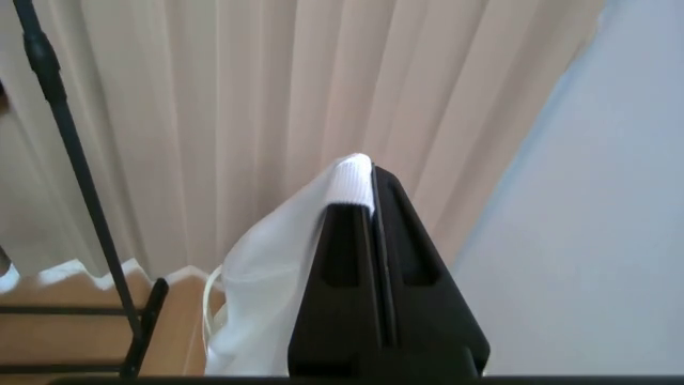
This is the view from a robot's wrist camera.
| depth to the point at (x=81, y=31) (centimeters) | 63 |
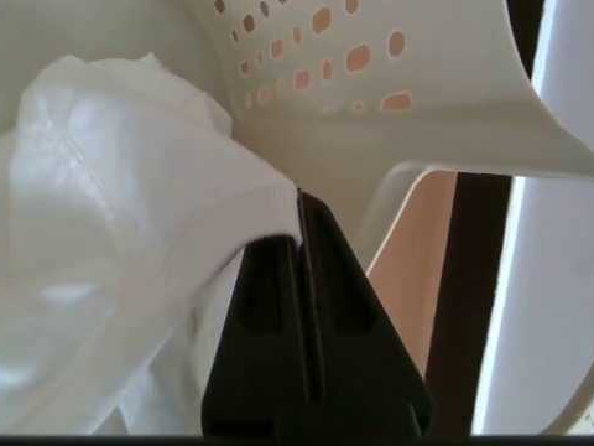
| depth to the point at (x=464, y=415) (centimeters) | 53 |
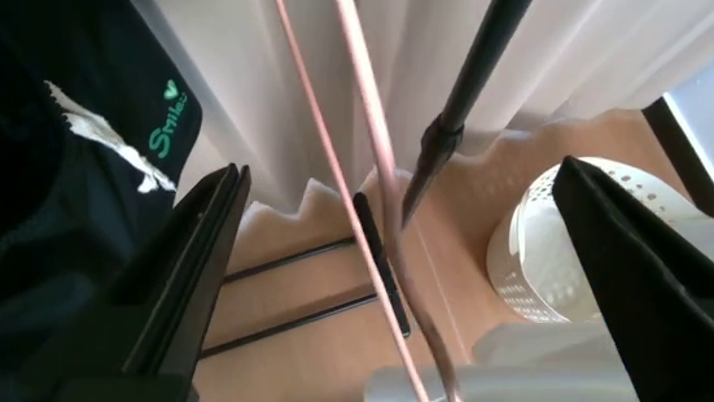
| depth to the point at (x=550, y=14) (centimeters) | 65 |
